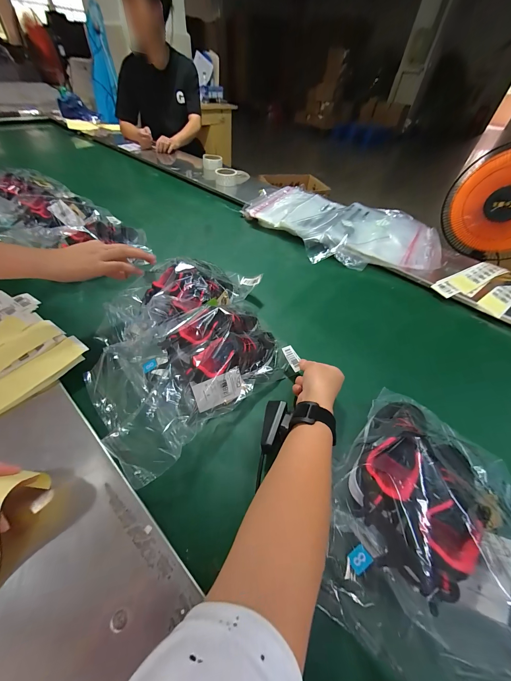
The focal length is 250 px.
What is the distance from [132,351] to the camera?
44.0cm

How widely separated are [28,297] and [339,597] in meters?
0.665

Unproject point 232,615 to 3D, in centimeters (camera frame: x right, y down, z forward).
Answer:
(-1.4, 17.0, 15.5)

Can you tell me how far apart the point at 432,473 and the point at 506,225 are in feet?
2.911

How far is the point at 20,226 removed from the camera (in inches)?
25.43

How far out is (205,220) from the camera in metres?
0.843

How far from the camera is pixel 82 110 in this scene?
143.1cm

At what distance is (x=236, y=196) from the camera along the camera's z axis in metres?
0.999

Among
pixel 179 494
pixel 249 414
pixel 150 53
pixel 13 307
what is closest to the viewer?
pixel 179 494

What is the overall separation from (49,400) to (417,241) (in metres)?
1.123

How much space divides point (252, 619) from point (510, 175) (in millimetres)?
1097

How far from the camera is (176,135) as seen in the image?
1284 millimetres

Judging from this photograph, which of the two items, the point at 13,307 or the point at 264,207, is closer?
the point at 13,307

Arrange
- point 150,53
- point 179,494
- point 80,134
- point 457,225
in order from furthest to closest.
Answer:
point 80,134
point 150,53
point 457,225
point 179,494

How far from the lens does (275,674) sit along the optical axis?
0.436ft

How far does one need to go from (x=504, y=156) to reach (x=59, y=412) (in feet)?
4.628

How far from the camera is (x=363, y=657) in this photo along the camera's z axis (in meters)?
0.243

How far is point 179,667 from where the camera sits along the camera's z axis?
133 millimetres

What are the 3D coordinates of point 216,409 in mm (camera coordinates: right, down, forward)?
(-60, 107, 391)

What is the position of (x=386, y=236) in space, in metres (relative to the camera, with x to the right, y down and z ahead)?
(0.383, -0.305, 0.736)

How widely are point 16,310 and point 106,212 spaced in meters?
0.502

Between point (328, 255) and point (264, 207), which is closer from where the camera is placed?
point (328, 255)

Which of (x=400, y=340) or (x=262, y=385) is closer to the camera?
(x=262, y=385)
